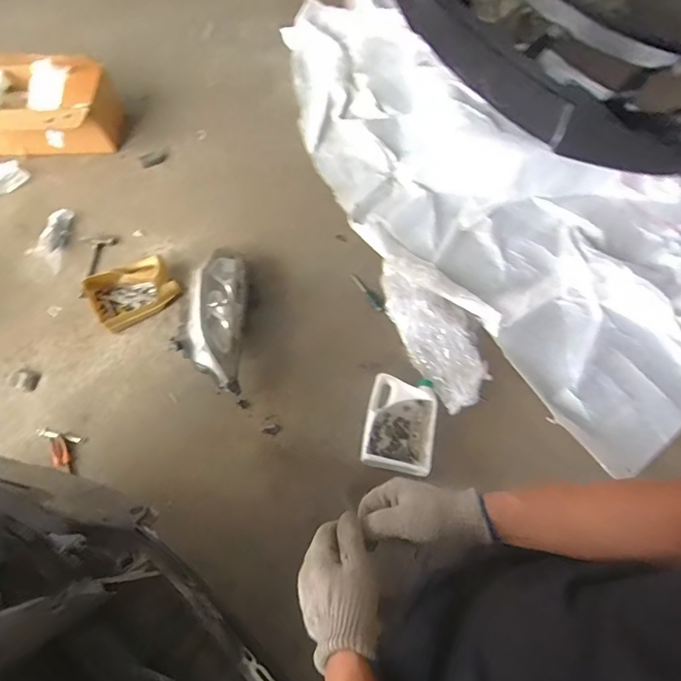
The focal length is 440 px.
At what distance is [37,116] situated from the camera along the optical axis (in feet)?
5.678

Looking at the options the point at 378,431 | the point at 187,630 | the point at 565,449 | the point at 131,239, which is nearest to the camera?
the point at 187,630

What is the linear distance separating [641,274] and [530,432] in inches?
28.81

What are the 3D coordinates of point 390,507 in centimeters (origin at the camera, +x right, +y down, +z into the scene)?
(5.4, 18.1, 47.0)

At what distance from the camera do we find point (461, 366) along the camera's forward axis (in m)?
1.455

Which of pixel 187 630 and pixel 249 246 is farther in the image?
pixel 249 246

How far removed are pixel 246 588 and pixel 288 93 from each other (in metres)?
2.103

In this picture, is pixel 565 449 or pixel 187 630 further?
pixel 565 449

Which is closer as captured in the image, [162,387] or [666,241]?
[162,387]

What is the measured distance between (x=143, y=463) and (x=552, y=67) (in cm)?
245.9

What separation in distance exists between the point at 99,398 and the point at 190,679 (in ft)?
3.673

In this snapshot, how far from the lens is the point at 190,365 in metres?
1.460

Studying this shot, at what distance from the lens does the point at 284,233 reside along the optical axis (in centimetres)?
184.1

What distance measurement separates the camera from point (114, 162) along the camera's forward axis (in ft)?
5.920

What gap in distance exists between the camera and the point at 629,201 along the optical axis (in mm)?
1924

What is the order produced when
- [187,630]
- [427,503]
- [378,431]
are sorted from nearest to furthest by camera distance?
[427,503] → [187,630] → [378,431]

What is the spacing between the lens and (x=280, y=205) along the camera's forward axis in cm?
190.5

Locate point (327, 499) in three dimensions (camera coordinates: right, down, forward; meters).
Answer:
(-0.039, 0.477, 1.309)

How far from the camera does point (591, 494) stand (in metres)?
0.446

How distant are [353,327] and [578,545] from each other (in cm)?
121.8

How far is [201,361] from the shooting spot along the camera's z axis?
135.8 centimetres

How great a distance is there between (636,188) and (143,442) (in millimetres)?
2173

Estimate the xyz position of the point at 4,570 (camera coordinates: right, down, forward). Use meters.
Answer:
(-0.475, 0.325, 0.617)
